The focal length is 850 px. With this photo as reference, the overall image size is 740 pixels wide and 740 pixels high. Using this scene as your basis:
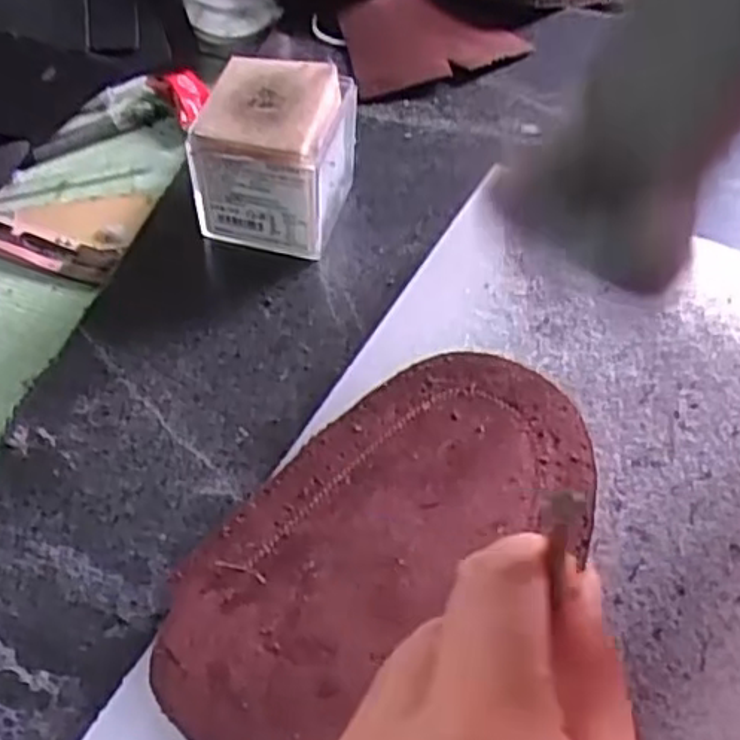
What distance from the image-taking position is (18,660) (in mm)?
259

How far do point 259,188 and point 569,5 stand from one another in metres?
0.25

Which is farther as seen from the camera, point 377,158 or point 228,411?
point 377,158

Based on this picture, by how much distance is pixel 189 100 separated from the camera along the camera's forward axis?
1.463 ft

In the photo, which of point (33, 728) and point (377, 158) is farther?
point (377, 158)

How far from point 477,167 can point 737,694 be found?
258mm

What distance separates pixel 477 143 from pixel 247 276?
5.32 inches

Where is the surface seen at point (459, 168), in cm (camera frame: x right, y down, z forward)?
(4.2, -9.3, 40.6)

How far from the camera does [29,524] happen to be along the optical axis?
28.7 cm

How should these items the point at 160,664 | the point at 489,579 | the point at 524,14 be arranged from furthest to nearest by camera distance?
the point at 524,14, the point at 160,664, the point at 489,579

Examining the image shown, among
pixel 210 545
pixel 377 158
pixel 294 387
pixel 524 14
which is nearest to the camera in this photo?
pixel 210 545

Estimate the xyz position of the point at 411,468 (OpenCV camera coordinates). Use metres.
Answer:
(0.013, 0.031, 0.269)

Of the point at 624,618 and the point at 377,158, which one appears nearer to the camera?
the point at 624,618

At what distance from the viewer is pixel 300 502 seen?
26.1 cm

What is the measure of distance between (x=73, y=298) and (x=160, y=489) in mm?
124

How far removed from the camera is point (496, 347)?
0.998 ft

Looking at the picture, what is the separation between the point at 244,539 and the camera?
253 mm

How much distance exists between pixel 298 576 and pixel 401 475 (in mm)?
47

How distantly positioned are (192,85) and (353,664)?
12.88 inches

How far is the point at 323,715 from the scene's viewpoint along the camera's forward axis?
0.22 metres

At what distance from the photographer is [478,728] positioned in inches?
5.48

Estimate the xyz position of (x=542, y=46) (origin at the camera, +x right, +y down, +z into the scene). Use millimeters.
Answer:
(91, -170, 465)

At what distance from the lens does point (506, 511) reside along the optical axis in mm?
260
